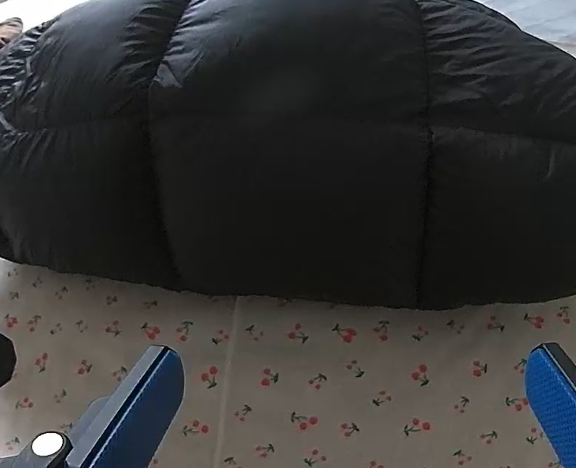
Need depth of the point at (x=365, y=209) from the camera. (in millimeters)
273mm
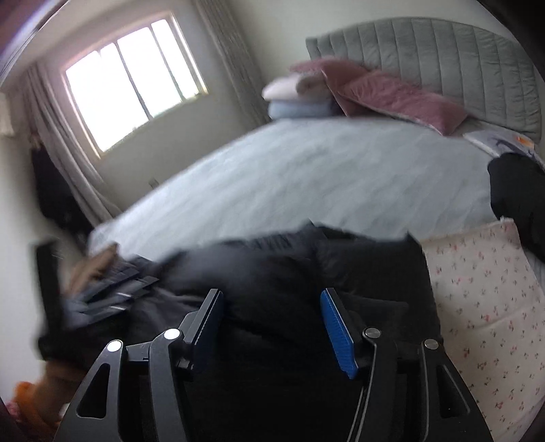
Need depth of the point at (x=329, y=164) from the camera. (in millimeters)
633mm
